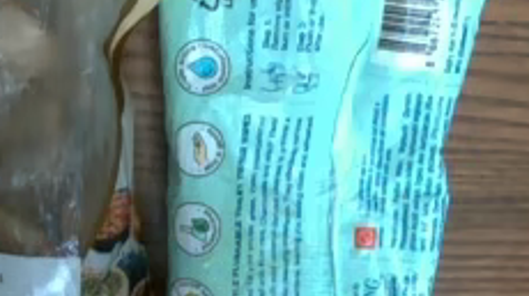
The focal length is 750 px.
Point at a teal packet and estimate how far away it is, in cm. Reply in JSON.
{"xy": [323, 1], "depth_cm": 16.9}
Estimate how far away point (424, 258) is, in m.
0.184
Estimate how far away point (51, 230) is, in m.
0.160
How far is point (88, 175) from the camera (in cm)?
16.1
